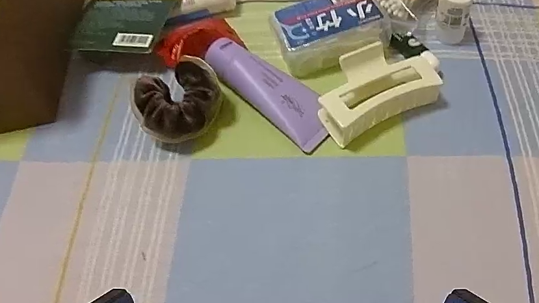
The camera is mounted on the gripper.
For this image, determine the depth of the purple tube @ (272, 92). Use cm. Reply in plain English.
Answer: Relative to the camera, the purple tube @ (272, 92) sits at a depth of 34.0cm.
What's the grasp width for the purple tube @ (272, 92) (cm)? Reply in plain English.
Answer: To grasp the purple tube @ (272, 92), the gripper must open about 3.3cm.
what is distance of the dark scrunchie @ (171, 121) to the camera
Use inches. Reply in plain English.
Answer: From the viewpoint of this photo, the dark scrunchie @ (171, 121) is 12.6in away.
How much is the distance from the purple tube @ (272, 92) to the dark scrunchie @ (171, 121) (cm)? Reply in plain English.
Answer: As the crow flies, the purple tube @ (272, 92) to the dark scrunchie @ (171, 121) is 7.4cm.
